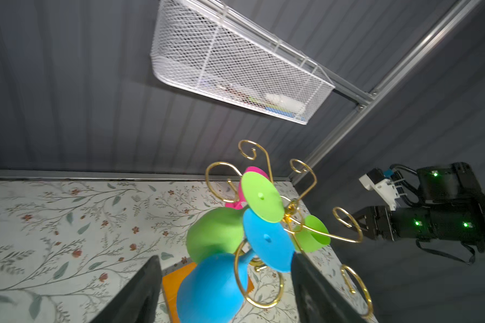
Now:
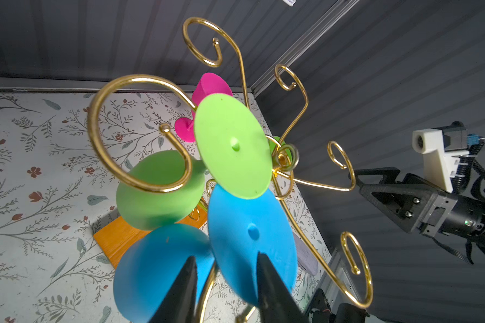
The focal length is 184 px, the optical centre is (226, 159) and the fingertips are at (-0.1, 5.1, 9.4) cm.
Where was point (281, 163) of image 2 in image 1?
[290, 209]
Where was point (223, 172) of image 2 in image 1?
[254, 207]
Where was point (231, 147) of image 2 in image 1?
[259, 197]
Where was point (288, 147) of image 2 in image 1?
[294, 203]
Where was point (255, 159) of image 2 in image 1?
[272, 205]
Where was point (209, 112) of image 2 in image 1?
[247, 179]
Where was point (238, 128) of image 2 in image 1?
[263, 189]
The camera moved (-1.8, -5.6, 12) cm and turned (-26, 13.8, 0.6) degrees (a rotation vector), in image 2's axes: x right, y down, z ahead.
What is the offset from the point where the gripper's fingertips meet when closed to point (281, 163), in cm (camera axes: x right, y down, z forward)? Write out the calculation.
In image 1: (290, 209)
Lens distortion: small
With the camera's turn undone = (290, 209) rotated by (26, -13.8, -0.6) degrees = (242, 123)
Shift in y = 123 - 163 = -40 px
Pixels from centre = 123 - 159 = -36 px
Depth = (focal length * move down - pixels from centre * move ahead) / shift = (184 * (-5.6) - (-36) * 12) / (-40) = (-1030.4 - (-432)) / (-40) = -598.4 / (-40) = 15.0 cm
Right of the camera = (x - centre x) * depth / focal length = (281 - 226) * 15.0 / 184 = 4.5 cm
Down from the camera = (y - centre y) * depth / focal length = (163 - 159) * 15.0 / 184 = 0.3 cm
Offset = (right, down, depth) - fingertips = (4.5, 0.3, 15.0) - (-0.1, 5.1, 9.4) = (4.6, -4.8, 5.6) cm
Between the fingers? no
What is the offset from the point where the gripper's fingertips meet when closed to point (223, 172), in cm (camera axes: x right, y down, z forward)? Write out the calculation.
In image 1: (254, 207)
Lens distortion: small, but non-square pixels can throw off triangulation
Depth by eye ~ 11.2 cm
Right of the camera = (x - centre x) * depth / focal length = (223 - 226) * 11.2 / 184 = -0.2 cm
Down from the camera = (y - centre y) * depth / focal length = (172 - 159) * 11.2 / 184 = 0.8 cm
Offset = (right, down, depth) - fingertips = (-0.2, 0.8, 11.2) - (-0.1, 5.1, 9.4) = (-0.1, -4.3, 1.8) cm
Between the fingers? no
